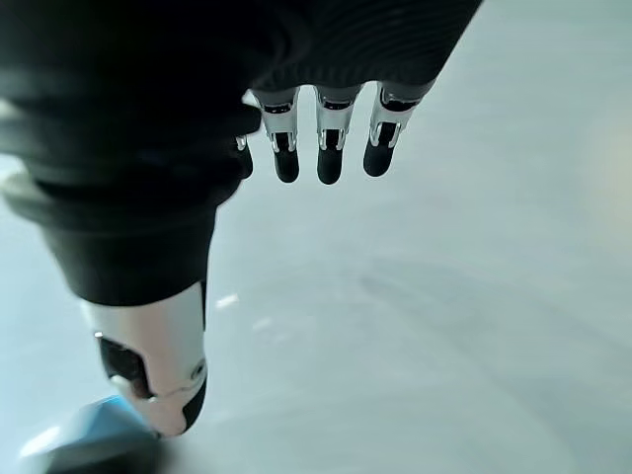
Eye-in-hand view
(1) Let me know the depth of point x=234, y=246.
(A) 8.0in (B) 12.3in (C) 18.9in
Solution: (B) 12.3in
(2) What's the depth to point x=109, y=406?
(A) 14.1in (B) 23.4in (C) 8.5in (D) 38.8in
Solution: (C) 8.5in
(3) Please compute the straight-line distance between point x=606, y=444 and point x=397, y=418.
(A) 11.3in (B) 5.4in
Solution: (B) 5.4in
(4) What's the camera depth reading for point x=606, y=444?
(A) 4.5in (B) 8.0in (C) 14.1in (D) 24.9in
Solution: (B) 8.0in
